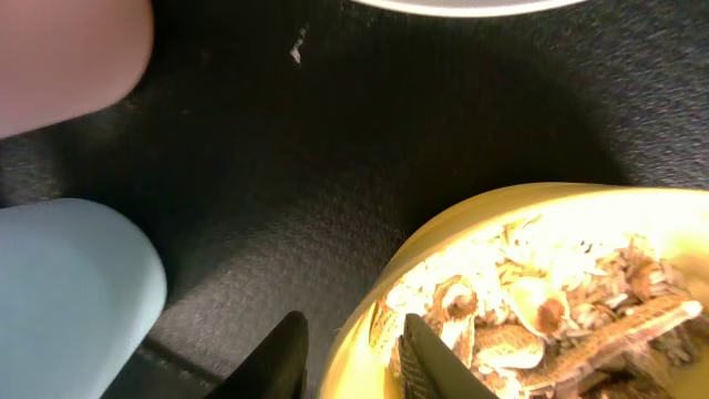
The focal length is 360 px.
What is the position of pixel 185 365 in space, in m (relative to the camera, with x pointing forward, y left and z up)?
(0.150, 0.070, -0.070)

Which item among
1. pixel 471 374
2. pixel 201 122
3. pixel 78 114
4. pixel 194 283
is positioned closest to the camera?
pixel 471 374

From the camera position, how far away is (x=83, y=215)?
0.113 meters

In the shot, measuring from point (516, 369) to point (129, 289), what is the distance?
11.8 cm

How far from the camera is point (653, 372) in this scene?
0.096 metres

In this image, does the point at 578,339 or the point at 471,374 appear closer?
the point at 471,374

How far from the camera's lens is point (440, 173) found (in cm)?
10.9

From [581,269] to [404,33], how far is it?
81mm

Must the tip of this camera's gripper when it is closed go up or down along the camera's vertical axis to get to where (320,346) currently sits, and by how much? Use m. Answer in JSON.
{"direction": "down", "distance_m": 0.021}

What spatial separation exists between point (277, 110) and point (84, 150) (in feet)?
0.236

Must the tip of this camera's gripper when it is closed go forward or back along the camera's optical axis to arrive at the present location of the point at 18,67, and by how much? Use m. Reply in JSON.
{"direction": "back", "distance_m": 0.030}

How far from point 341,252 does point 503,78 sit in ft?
0.238

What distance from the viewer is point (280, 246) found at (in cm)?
12.5

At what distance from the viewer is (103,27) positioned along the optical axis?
0.082 m

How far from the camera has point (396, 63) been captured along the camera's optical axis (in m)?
0.101

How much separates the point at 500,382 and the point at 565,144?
0.070 meters

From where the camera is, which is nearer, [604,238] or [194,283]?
[604,238]

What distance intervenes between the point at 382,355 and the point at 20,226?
10.7 centimetres

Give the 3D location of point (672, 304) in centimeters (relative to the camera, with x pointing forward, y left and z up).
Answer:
(9.3, -8.4, -2.7)

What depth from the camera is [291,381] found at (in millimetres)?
80

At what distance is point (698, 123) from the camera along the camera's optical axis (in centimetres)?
9.5

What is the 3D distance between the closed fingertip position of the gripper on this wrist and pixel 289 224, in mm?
43

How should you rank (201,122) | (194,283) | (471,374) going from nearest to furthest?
(471,374) → (201,122) → (194,283)

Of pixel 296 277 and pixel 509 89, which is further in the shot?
pixel 296 277

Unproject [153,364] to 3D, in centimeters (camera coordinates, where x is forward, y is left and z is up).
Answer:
(15.2, 8.4, -7.0)

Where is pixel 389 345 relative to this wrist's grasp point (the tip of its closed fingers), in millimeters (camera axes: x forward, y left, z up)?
(13, -12, -9)

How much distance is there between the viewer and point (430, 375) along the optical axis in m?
0.064
